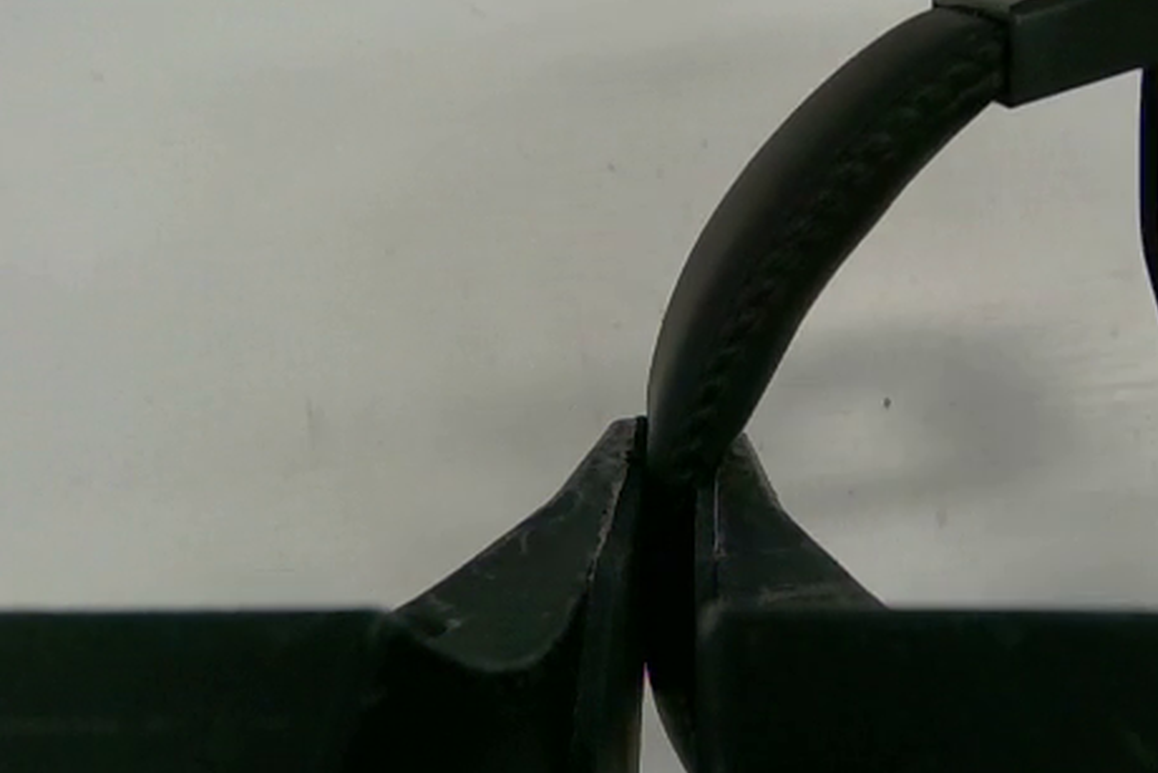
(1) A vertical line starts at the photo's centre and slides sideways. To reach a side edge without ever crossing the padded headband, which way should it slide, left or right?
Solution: left
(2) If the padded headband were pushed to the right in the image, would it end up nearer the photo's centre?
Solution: no
